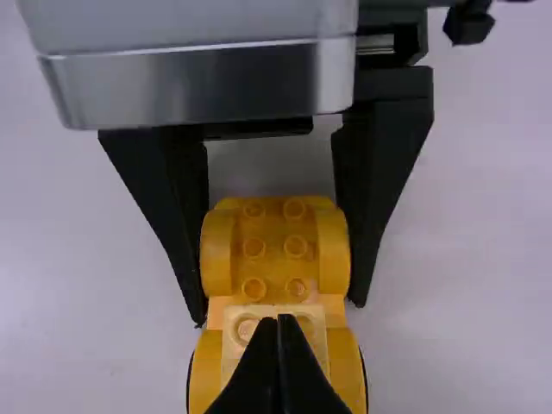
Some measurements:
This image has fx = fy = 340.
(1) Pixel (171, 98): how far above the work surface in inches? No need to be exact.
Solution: 4
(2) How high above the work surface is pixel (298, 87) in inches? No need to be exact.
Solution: 4
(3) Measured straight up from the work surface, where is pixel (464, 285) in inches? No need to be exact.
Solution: 0
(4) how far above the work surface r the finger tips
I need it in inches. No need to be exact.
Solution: 2
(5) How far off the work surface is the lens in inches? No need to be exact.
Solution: 6
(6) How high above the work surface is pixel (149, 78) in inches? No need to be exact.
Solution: 4
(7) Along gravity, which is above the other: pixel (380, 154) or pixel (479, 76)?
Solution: pixel (380, 154)
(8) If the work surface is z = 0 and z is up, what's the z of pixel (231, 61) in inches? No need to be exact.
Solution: 4
